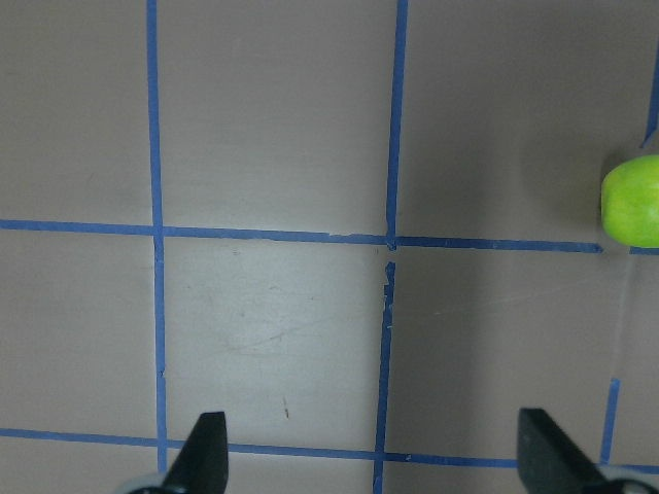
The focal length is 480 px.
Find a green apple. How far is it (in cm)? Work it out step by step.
Position in the image: (630, 189)
Edge pixels: (630, 161), (630, 245)
Size in pixels = 245 - 161 = 84 px
Actual size ≈ 7.4 cm
Depth = focal length × actual size / size in pixels = 480 × 7.4 / 84 = 42.3 cm
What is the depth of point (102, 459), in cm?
53.7
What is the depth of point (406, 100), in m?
0.460
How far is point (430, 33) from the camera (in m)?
0.450
